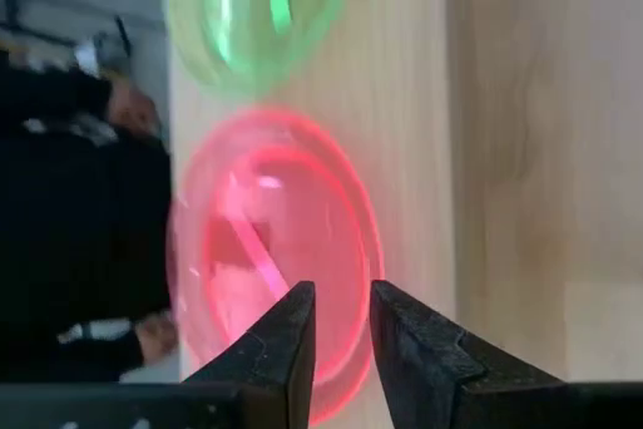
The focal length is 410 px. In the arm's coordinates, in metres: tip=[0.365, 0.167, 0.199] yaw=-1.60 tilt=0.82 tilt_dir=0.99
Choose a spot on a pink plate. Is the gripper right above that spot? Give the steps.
Pink plate: pixel (272, 238)
Spot straight below the gripper: (437, 287)
Error right in the picture ≈ -0.083 m
Error up in the picture ≈ 0.019 m
Picture right, in the arm's axes = (cos(yaw), sin(yaw)) = (cos(-1.60), sin(-1.60)) = (-0.029, -1.000)
Picture up, in the arm's axes = (-sin(yaw), cos(yaw)) = (1.000, -0.029)
Move = error right · picture right + error up · picture up = -0.083 · (-0.029, -1.000) + 0.019 · (1.000, -0.029) = (0.021, 0.082) m
Target = tip + move = (0.365, 0.167) + (0.021, 0.082) = (0.386, 0.249) m
Distance to move = √(0.021² + 0.082²) = 0.085 m
Lined up (within 0.02 m)? 0.085 ≥ 0.02, so no
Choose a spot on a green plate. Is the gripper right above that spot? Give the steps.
Green plate: pixel (247, 37)
Spot straight below the gripper: (437, 287)
Error right in the picture ≈ -0.092 m
Error up in the picture ≈ 0.120 m
Picture right, in the arm's axes = (cos(yaw), sin(yaw)) = (cos(-1.60), sin(-1.60)) = (-0.029, -1.000)
Picture up, in the arm's axes = (-sin(yaw), cos(yaw)) = (1.000, -0.029)
Move = error right · picture right + error up · picture up = -0.092 · (-0.029, -1.000) + 0.120 · (1.000, -0.029) = (0.123, 0.089) m
Target = tip + move = (0.365, 0.167) + (0.123, 0.089) = (0.488, 0.256) m
Distance to move = √(0.123² + 0.089²) = 0.152 m
Lined up (within 0.02 m)? 0.152 ≥ 0.02, so no
